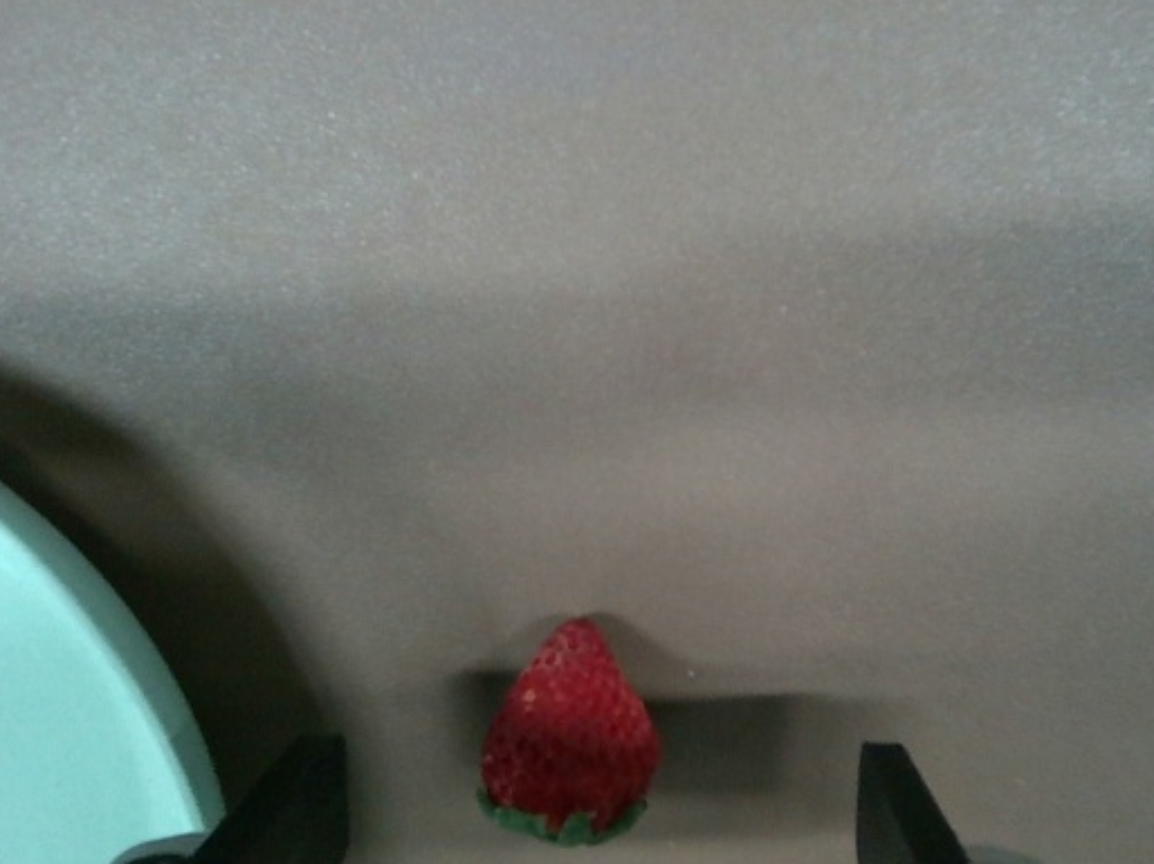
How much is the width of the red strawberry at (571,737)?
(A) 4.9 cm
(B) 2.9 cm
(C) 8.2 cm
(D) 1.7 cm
(B)
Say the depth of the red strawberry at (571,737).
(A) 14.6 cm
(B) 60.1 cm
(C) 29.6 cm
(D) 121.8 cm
(A)
